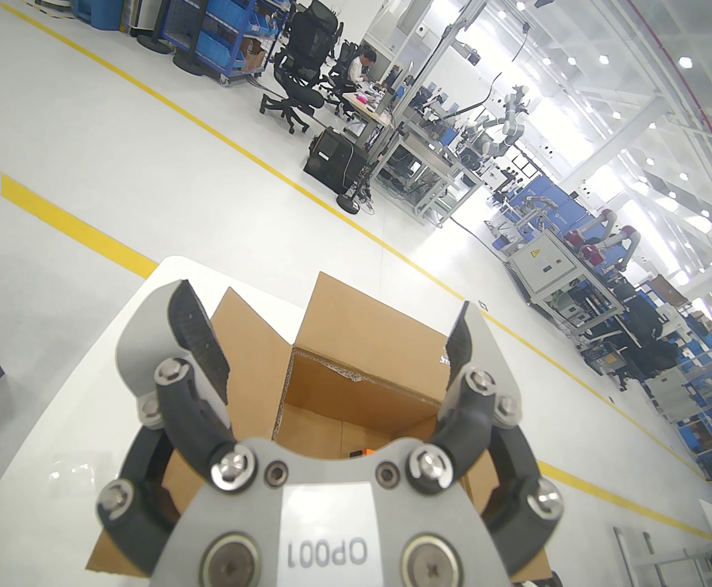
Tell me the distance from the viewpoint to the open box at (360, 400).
0.4 m
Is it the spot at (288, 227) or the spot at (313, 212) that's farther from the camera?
the spot at (313, 212)
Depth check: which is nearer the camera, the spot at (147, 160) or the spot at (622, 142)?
the spot at (147, 160)
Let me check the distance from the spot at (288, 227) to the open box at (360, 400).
1.7 m
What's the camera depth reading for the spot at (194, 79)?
2.7 m
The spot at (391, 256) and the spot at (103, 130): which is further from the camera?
the spot at (391, 256)
